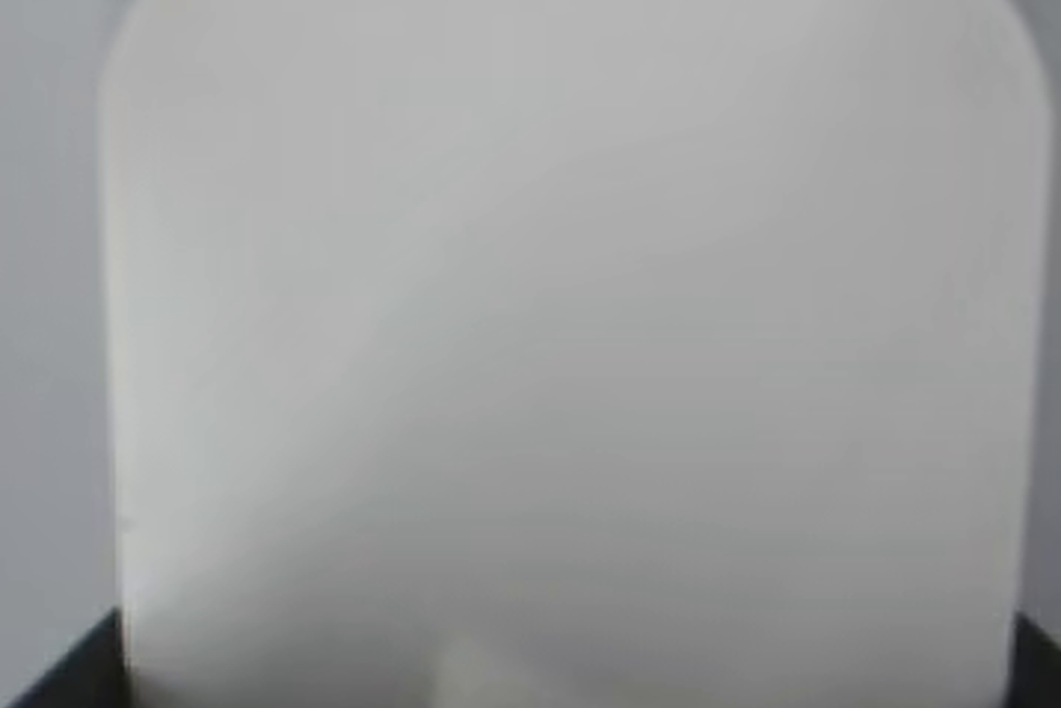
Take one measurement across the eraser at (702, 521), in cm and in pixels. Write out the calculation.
Real span ≈ 6.0 cm
Opposite edges: (120, 521), (1023, 521)
Span in pixels = 1023 − 120 = 903 px
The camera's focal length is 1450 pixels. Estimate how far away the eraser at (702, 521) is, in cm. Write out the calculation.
Distance from the camera = focal length × real span / span in pixels = 1450 × 6.0 / 903 = 9.6 cm
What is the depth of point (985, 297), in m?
0.093
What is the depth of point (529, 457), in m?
0.095
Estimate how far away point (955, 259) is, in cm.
9.3
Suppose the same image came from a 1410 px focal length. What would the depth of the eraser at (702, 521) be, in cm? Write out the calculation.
Distance from the camera = focal length × real span / span in pixels = 1410 × 6.0 / 903 = 9.4 cm
